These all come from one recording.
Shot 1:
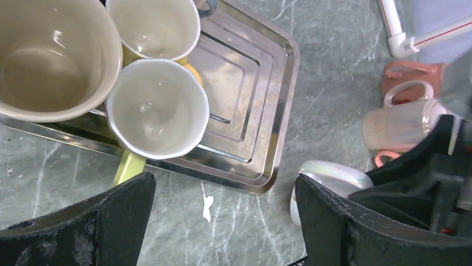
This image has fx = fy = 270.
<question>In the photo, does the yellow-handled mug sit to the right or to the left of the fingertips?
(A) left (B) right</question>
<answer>A</answer>
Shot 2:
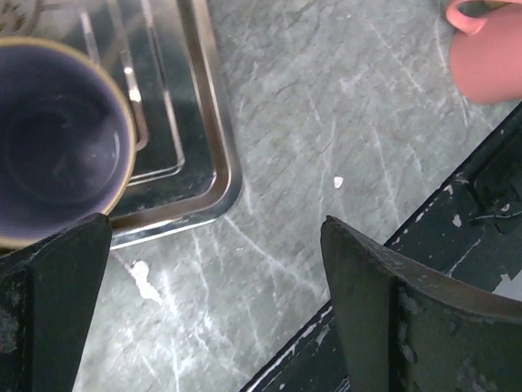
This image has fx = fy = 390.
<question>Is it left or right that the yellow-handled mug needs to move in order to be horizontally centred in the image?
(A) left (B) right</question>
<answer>B</answer>
